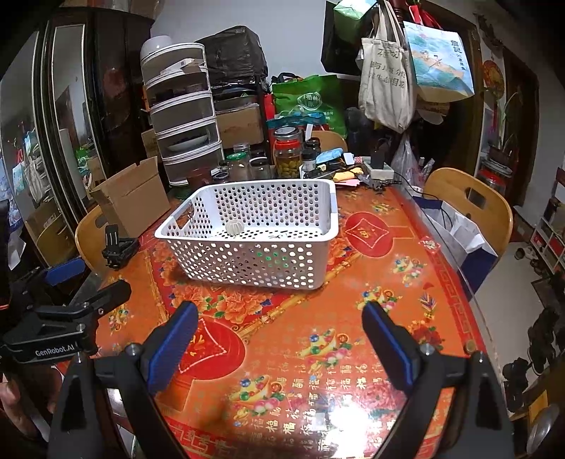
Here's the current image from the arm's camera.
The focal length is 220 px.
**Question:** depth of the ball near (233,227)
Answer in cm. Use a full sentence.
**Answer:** The picture puts the ball near (233,227) at a depth of 49.1 centimeters.

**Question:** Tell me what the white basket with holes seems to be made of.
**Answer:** It seems to be made of plastic.

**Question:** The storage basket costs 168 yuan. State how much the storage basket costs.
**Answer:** 168 yuan

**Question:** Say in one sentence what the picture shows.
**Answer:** A cluttered room with a white perforated basket on a table with an orange floral covering, seen from behind black gripper jaws.

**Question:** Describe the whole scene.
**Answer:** A table with a shiny orange floral covering fills the middle of a crowded room, with a white basket, jars and other household items on it. Wooden chairs stand around it, bags hang at the back, and shoes sit on the right. Black gripper parts reach in from the bottom and left.

